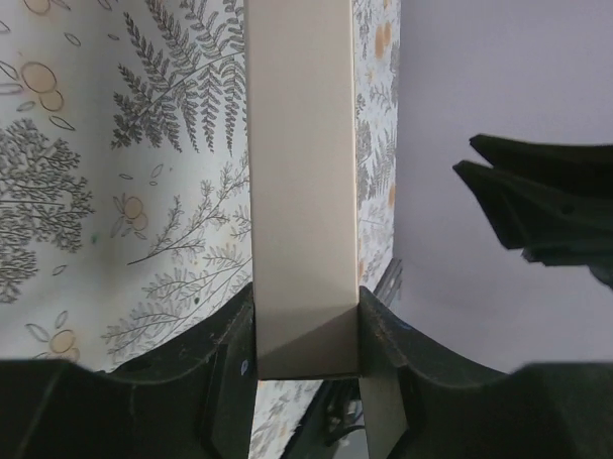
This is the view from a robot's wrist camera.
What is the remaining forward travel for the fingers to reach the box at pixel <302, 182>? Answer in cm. about 0.8 cm
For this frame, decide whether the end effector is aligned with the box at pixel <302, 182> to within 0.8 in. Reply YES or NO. NO
